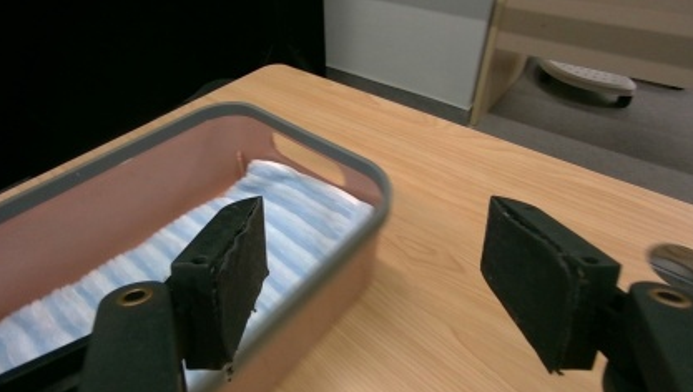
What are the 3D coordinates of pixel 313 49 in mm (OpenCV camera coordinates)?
(-133, -591, 1449)

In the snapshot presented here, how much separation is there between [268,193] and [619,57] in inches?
48.47

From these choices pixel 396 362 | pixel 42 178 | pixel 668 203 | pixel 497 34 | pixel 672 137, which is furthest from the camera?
pixel 672 137

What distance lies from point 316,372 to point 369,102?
0.346m

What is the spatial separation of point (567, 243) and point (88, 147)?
60.17 inches

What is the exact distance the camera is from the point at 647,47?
1.018 metres

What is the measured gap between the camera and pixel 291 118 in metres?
0.455

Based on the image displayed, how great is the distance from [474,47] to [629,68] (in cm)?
46.1

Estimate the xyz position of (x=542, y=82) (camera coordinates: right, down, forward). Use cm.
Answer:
(91.9, -53.4, 168.9)

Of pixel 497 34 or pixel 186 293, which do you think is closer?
pixel 186 293

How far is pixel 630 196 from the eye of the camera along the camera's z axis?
1.097 ft

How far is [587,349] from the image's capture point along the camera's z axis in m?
0.069

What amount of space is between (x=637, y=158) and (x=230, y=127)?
147.5 cm

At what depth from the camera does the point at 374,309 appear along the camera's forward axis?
0.854 ft

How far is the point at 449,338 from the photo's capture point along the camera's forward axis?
0.244 metres

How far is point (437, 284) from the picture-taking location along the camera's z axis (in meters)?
0.274

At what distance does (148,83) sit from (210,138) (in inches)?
47.57

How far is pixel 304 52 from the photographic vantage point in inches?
57.08

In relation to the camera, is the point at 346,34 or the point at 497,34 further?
the point at 346,34

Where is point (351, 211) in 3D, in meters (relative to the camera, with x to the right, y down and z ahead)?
(0.003, 0.011, 0.252)

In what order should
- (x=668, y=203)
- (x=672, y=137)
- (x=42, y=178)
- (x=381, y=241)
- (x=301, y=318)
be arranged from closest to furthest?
1. (x=301, y=318)
2. (x=381, y=241)
3. (x=668, y=203)
4. (x=42, y=178)
5. (x=672, y=137)

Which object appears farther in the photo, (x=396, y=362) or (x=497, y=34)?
(x=497, y=34)

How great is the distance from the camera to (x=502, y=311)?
0.256m
